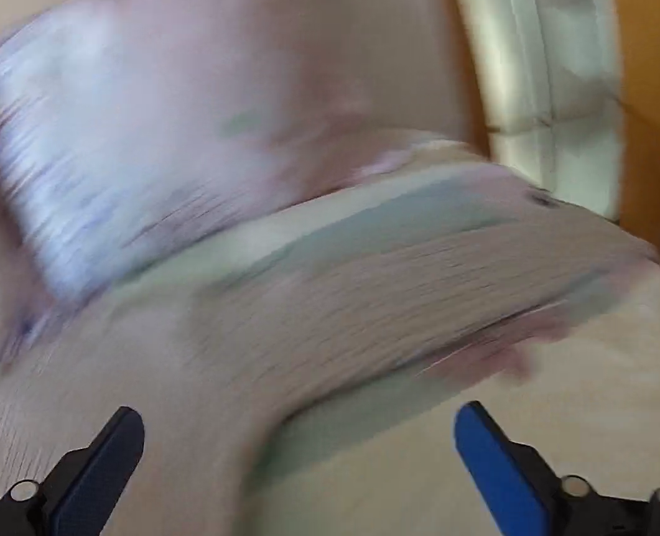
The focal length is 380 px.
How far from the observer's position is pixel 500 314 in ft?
0.721

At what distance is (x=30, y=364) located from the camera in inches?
12.61

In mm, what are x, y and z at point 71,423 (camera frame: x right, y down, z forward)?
(-201, 118, 232)

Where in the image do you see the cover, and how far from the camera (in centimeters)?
(581, 424), 14.4 centimeters

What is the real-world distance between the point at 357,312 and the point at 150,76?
31.7 centimetres

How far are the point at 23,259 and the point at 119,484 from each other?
47.8 centimetres

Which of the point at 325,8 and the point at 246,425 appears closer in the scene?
the point at 246,425

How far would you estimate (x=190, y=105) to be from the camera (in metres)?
0.351

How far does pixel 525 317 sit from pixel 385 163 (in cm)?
26.7

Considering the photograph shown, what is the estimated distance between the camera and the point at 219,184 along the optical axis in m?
0.402

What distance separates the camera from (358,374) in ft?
0.702

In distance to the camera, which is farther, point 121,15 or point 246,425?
point 121,15

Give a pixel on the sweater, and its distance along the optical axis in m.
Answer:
(177,486), 0.171 m

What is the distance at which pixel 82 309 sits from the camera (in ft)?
1.232

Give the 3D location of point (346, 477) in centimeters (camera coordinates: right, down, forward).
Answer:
(1.0, 9.9, 16.3)

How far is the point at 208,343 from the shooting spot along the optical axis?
267 mm

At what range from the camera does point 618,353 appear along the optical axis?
16.6 centimetres

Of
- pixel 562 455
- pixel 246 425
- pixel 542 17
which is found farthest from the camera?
pixel 542 17

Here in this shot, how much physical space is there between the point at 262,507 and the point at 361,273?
18.3 cm
